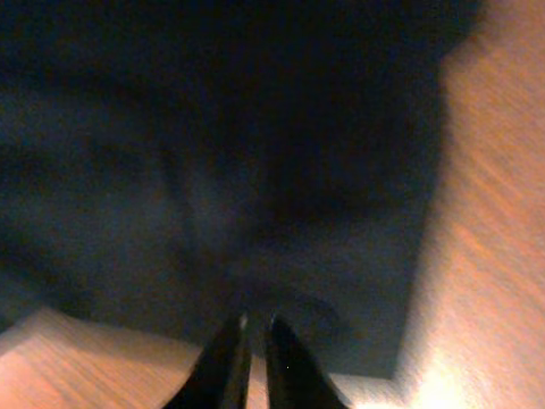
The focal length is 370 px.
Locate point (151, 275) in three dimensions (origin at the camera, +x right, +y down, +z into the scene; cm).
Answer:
(-5.4, 3.2, 16.2)

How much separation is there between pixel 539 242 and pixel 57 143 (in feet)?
0.65

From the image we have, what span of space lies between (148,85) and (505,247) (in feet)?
0.49

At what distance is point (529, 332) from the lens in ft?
0.47

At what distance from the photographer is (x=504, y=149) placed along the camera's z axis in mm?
134

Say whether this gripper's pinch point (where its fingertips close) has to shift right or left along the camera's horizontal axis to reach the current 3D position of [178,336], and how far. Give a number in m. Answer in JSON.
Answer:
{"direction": "left", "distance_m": 0.038}

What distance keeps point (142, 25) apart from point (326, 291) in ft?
0.42

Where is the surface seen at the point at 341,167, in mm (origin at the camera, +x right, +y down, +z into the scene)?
(26, -14, 141)

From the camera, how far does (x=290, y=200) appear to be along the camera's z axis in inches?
5.71

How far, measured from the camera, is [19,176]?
0.539 ft

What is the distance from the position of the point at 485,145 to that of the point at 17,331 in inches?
9.06

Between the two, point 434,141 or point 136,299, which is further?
point 136,299

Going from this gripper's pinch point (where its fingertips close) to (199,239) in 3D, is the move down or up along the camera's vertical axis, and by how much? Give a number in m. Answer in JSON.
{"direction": "up", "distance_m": 0.020}

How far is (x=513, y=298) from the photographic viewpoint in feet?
0.47

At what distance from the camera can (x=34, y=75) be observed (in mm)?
154

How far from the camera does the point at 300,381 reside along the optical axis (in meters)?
0.06

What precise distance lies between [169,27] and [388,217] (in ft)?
0.37

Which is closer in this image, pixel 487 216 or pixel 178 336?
pixel 487 216

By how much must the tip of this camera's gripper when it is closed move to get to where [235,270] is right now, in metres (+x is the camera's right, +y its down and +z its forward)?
(-0.011, -0.007, 0.060)

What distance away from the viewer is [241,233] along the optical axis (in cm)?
15.0

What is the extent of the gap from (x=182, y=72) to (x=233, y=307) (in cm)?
9.9

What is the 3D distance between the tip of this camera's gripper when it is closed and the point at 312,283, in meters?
0.06

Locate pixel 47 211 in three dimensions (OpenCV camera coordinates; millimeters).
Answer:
(-104, 3, 164)

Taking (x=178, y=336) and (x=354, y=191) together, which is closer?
(x=354, y=191)

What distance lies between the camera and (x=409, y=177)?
0.461 feet
